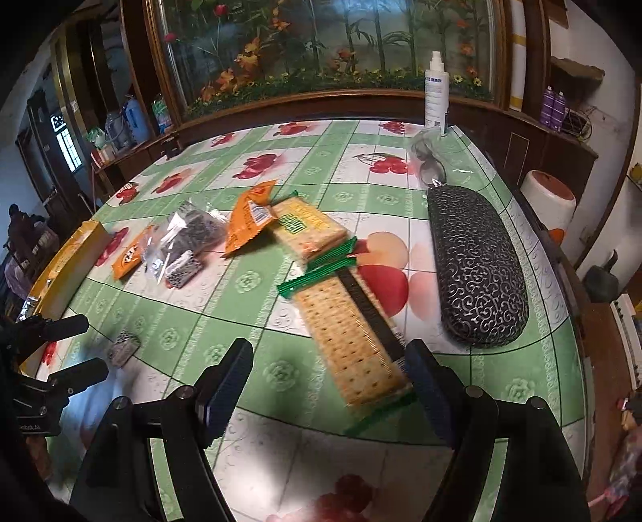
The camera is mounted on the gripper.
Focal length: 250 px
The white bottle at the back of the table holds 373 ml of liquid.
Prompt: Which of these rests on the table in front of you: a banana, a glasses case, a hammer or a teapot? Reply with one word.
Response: Case

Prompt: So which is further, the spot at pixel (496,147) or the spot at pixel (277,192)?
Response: spot at pixel (496,147)

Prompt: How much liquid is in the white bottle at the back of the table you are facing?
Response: 373 ml

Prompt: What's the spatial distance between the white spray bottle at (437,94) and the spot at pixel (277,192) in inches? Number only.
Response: 13.2

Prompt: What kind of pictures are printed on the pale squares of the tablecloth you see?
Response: Red fruit

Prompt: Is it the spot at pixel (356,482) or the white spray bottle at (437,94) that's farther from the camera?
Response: white spray bottle at (437,94)

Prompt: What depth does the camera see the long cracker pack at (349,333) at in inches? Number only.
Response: 5.3

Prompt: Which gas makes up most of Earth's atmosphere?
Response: Nitrogen

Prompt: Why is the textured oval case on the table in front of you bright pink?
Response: The oval case isn't pink; it's black.

